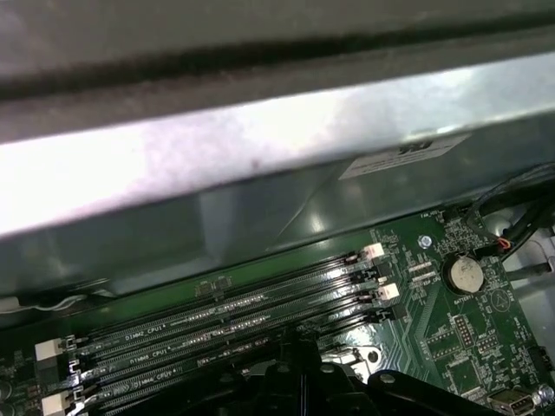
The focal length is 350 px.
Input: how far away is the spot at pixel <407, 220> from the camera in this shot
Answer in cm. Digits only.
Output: 19.8
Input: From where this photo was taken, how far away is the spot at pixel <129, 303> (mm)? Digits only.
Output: 161
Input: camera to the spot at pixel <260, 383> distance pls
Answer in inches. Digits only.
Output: 3.9
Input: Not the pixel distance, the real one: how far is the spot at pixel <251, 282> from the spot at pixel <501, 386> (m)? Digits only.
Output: 0.145
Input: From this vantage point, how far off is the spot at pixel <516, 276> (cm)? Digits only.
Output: 21.8
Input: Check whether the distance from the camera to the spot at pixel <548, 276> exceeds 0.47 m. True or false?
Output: false
